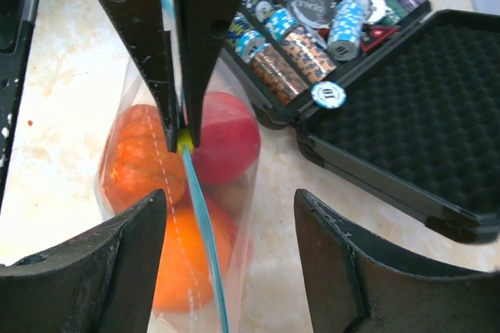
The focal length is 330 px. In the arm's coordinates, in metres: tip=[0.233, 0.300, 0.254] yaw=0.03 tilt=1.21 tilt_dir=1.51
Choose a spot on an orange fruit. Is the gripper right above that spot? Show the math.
Orange fruit: at (183, 286)
Going straight down, the gripper lands at: (179, 238)
Error right in the image ≈ -0.011 m
Error up in the image ≈ -0.041 m
Image right, in the arm's axes = (cos(yaw), sin(yaw)) = (cos(0.03), sin(0.03)) = (1.000, 0.030)
Image up, in the arm's axes = (-sin(yaw), cos(yaw)) = (-0.030, 1.000)
Move = error right × image right + error up × image up = -0.011 × (1.000, 0.030) + (-0.041) × (-0.030, 1.000) = (-0.010, -0.041) m
Target = tip + move = (0.233, 0.300) + (-0.010, -0.041) = (0.223, 0.259) m
Length of the move = √((-0.010)² + (-0.041)²) = 0.042 m
Lined up (within 0.02 m)? 0.042 ≥ 0.02, so no
